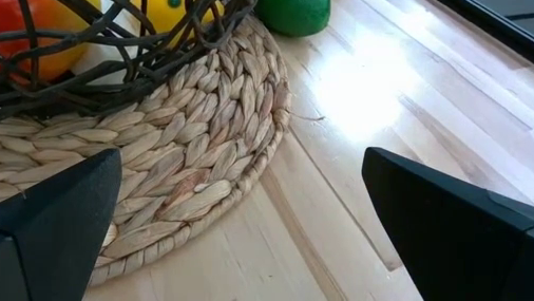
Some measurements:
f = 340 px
Explaining to a person looking back at the camera: is the yellow lemon on their left or right relative to the lime? Answer: Right.
If the two objects were slid sideways until they lined up along the camera's line of sight, which would be blocked from view, the yellow lemon or the lime? Answer: The lime.
Suppose the picture is reflected across a vertical line. Would the yellow lemon then sit to the left or right of the lime? Answer: Right.
